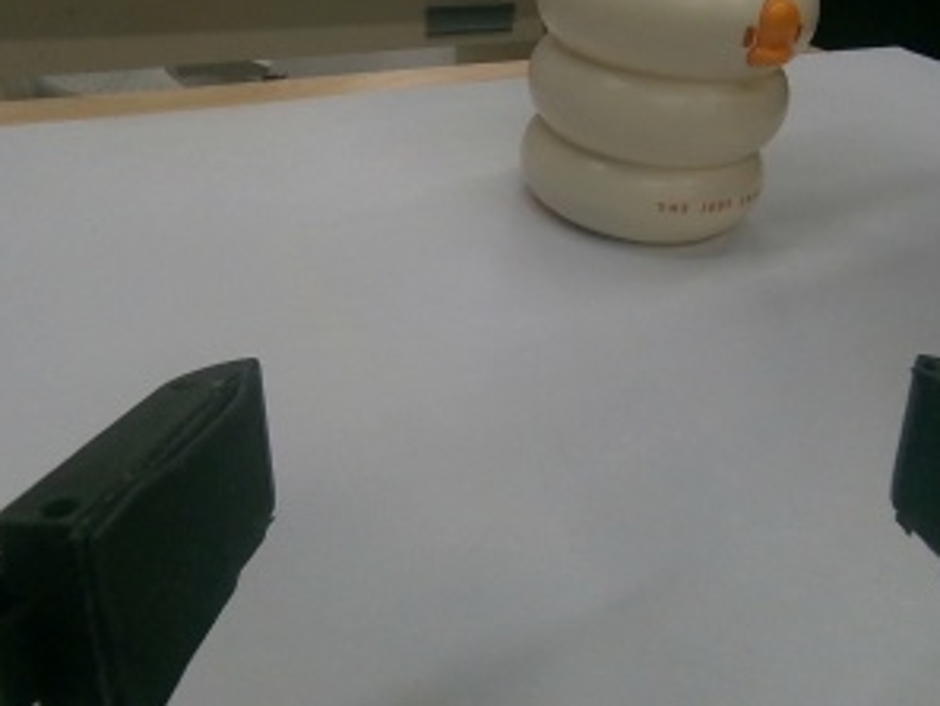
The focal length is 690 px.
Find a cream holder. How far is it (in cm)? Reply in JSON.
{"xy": [666, 49], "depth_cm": 22.8}
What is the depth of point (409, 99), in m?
0.388
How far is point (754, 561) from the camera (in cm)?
16.3
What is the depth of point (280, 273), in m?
0.240
